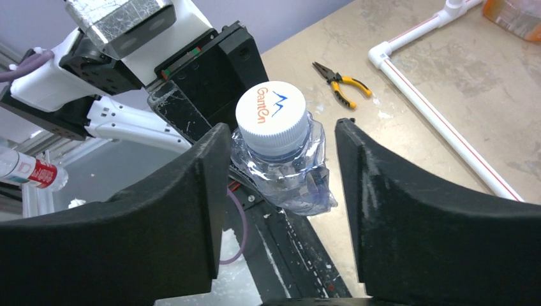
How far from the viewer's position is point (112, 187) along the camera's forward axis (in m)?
0.672

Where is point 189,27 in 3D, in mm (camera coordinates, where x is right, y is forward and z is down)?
(-53, 169, -80)

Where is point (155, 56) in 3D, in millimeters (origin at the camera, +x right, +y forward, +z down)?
(-75, 172, -63)

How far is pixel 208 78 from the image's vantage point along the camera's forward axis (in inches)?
7.31

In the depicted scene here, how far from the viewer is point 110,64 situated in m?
0.228

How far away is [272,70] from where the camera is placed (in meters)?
0.671

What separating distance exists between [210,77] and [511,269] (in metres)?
0.178

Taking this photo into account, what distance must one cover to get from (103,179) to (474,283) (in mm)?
785

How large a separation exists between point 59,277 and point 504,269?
0.087 meters

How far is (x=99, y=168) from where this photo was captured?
69.1 cm

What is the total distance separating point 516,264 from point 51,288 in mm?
88

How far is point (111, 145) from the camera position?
70.3 centimetres

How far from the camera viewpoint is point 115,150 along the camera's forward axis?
698 millimetres

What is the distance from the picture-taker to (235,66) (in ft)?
0.591

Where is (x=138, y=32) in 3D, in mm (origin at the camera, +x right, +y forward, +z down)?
(-74, 148, -67)

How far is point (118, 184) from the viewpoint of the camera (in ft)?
2.201
